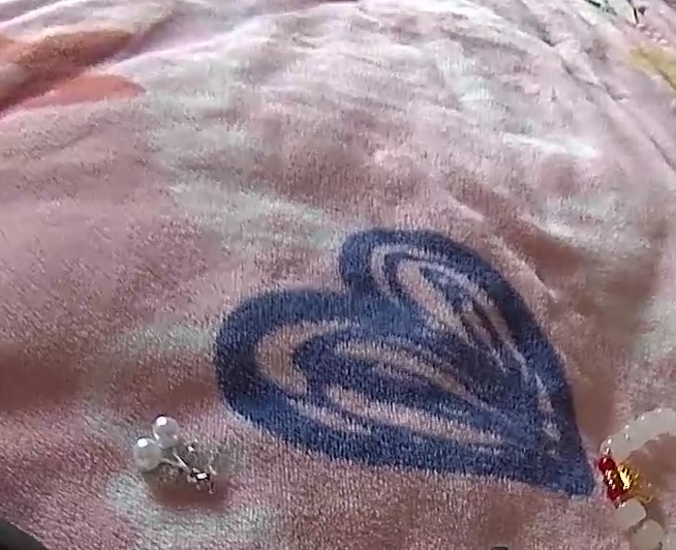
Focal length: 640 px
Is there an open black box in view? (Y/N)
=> N.
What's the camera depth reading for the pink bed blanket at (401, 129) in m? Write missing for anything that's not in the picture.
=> 0.31
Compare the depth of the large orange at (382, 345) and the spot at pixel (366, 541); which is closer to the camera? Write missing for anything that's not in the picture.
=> missing
